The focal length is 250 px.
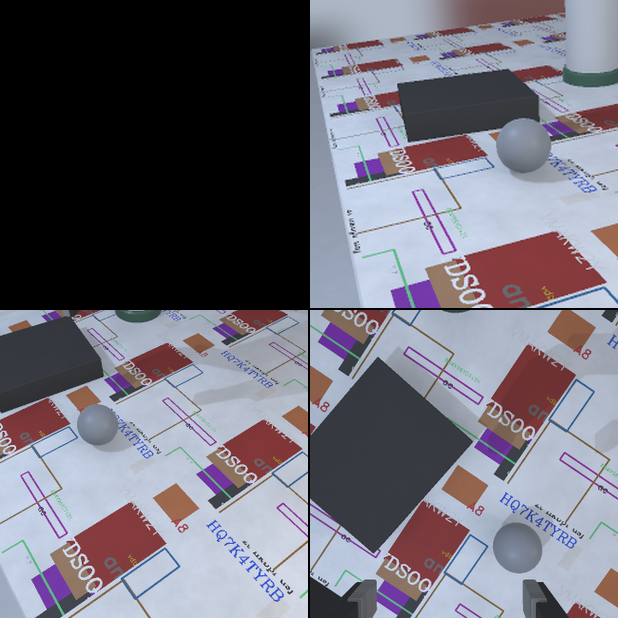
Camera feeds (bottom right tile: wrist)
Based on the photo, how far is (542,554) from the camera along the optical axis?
30.8 centimetres

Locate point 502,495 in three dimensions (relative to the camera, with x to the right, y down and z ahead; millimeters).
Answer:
(48, 40, 306)

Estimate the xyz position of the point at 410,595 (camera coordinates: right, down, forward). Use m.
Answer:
(-0.067, 0.165, 0.312)

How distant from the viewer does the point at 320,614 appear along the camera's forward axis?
0.657 metres

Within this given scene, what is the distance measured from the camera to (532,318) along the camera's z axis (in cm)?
29.8

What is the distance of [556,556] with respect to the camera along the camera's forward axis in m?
0.308

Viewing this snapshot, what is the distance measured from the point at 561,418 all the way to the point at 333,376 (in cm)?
28.2

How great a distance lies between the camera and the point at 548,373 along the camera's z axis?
30.0 cm

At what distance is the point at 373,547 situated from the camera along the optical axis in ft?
0.897

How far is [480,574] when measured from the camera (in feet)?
1.018

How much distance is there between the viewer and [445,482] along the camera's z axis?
30.6cm

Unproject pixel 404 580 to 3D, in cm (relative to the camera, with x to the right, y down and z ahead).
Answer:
(-7.5, 14.7, 31.2)

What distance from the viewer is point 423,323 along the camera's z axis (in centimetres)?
30.0
